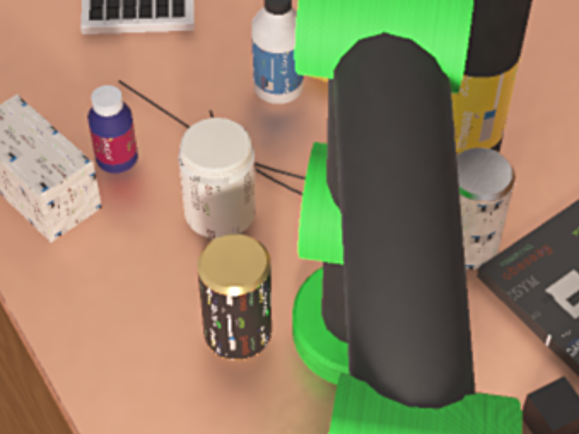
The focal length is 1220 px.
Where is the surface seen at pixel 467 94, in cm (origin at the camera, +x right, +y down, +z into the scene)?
(17.7, -12.1, 120.8)

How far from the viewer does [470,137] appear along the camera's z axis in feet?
4.127

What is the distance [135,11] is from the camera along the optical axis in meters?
1.435

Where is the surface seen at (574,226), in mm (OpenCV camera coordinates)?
(294, 10, 1249)

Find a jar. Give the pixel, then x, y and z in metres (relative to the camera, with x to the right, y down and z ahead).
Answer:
[217,178], at (-0.068, -0.037, 1.180)

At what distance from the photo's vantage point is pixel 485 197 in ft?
3.744

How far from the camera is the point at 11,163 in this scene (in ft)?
4.006

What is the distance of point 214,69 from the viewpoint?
1404 mm

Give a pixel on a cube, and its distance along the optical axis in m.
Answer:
[554, 414], 1.093 m

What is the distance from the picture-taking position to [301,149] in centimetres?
133.3

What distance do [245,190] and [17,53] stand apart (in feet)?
1.226

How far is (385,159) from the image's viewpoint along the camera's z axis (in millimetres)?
749

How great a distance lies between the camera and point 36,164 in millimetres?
1220

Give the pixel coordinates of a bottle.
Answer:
(275, 48)
